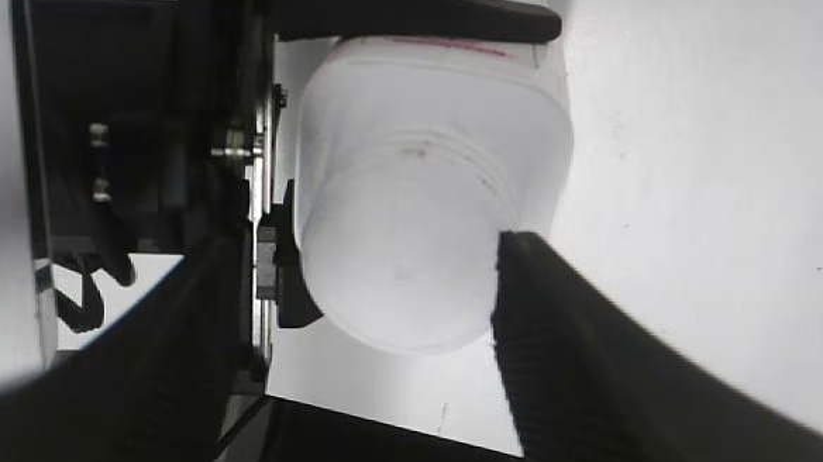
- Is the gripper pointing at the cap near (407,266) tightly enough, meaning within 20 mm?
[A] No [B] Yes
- B
